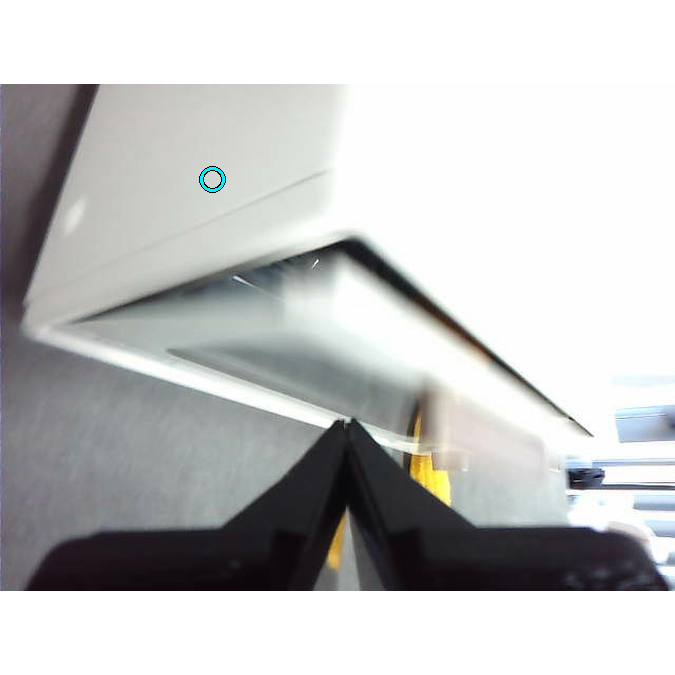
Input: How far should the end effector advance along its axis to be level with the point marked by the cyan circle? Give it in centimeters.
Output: The gripper's remaining advance to be level with the point marked by the cyan circle is 4.9 centimeters.
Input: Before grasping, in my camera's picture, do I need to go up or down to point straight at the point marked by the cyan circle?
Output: Judging by the wrist camera, the tool tip reaches alignment with the point marked by the cyan circle by moving up.
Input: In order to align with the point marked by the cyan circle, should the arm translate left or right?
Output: To center on the point marked by the cyan circle, the arm must translate left.
